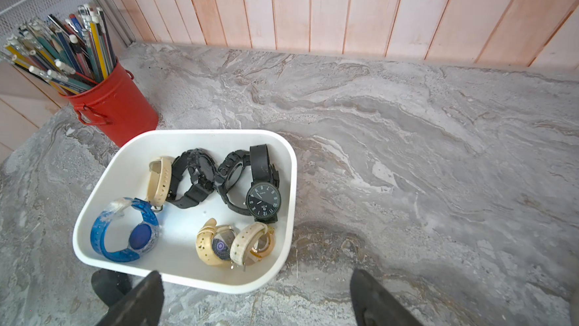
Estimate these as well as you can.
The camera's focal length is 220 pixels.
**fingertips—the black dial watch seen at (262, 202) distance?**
163 mm.

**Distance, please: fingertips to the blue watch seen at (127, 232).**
260 mm.

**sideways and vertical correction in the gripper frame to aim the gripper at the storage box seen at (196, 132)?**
Left: 90 mm, then down: 21 mm.

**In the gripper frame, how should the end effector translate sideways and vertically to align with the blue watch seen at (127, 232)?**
Left: 173 mm, then down: 122 mm.

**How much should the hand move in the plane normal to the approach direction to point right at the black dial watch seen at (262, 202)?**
Right: 2 mm, then down: 71 mm.

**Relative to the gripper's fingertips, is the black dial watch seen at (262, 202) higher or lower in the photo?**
Higher.

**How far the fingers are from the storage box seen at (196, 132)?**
246 mm.

